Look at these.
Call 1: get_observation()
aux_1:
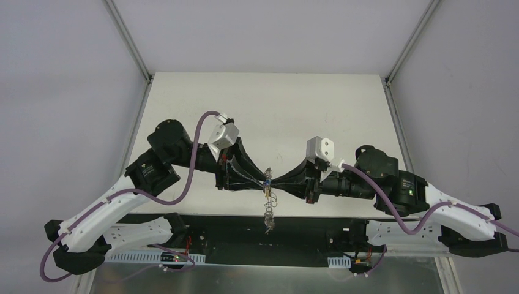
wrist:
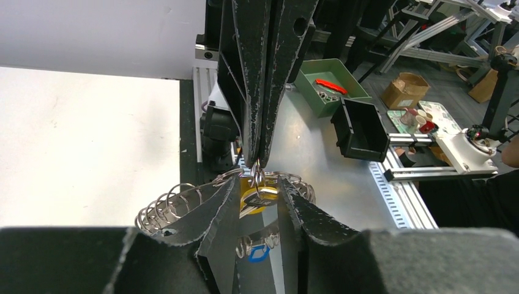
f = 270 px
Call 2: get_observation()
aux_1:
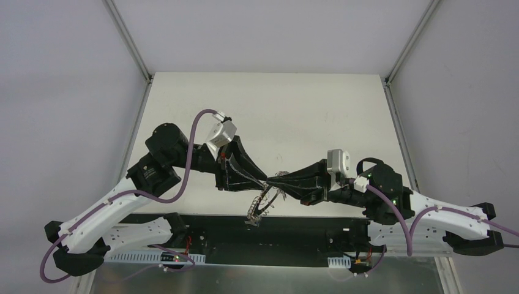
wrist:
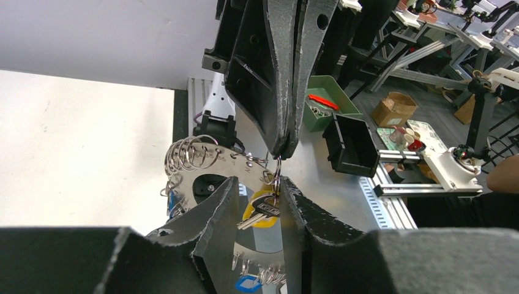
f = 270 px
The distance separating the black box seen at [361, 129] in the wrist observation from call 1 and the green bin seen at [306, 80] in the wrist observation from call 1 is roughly 9 inches.
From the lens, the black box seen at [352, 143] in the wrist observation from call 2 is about 32 inches away.
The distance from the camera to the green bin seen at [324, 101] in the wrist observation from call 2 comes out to 36 inches.
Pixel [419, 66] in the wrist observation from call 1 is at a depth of 122 inches.
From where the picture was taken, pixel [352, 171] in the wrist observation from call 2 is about 28 inches away.
